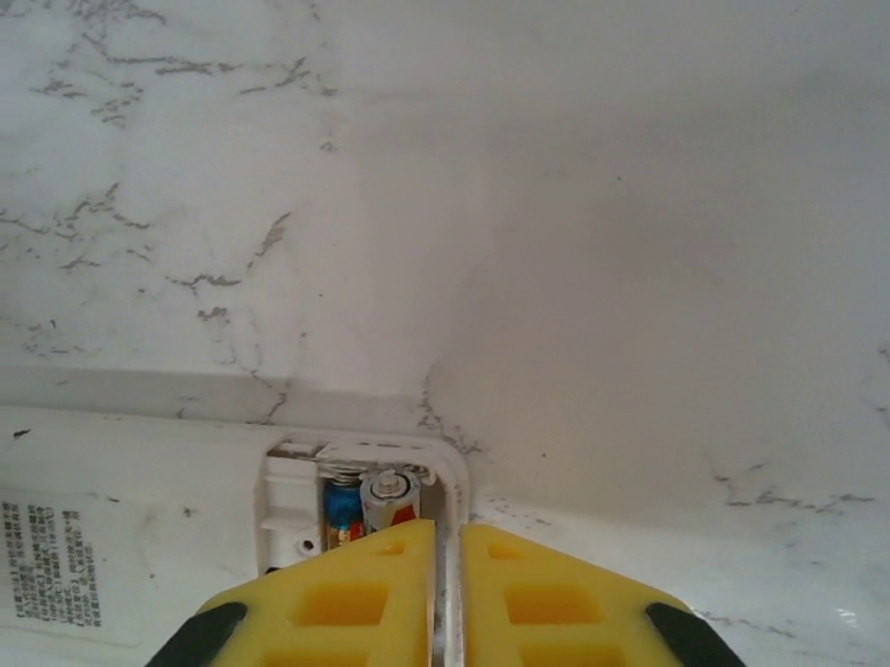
Prompt: What horizontal direction, left or right, takes the battery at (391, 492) to the printed label in this picture?
Response: Left.

Prompt: Avoiding the printed label: gripper up or down in frame?
Response: Up.

